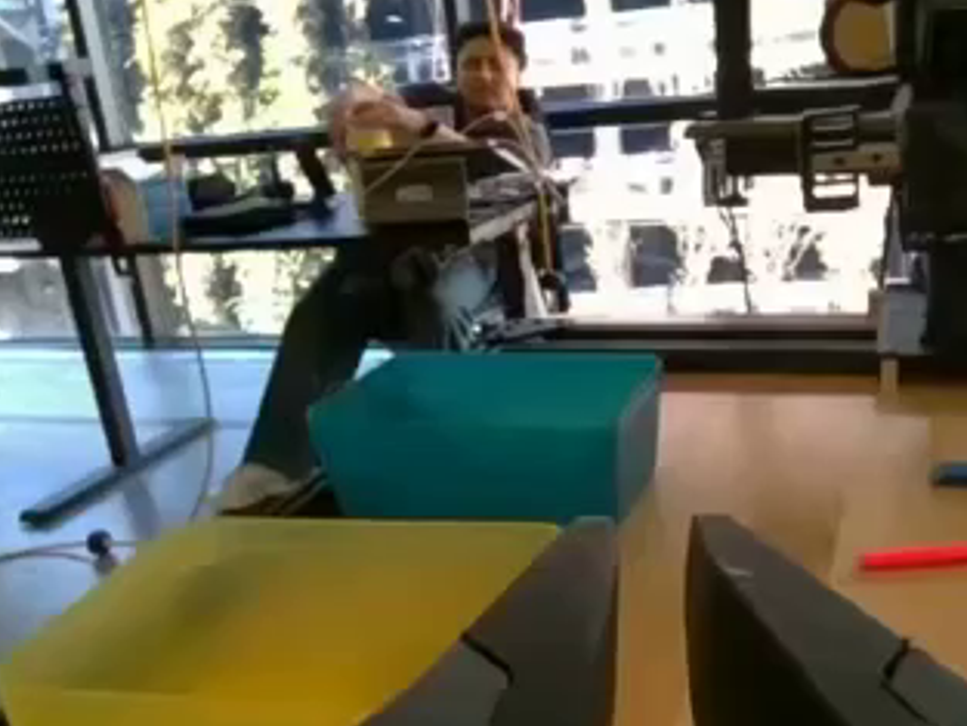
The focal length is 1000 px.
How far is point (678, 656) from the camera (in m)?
0.436
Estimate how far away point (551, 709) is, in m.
0.065
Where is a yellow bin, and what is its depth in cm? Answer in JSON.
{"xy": [257, 631], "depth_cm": 45.3}
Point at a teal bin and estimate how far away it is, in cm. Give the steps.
Location: (471, 437)
Endpoints: (313, 437), (656, 437)
Size in pixels = 656 − 313 = 343 px
Real size ≈ 20.2 cm
Depth = focal length × real size / size in pixels = 1000 × 20.2 / 343 = 58.9 cm
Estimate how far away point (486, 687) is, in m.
0.067
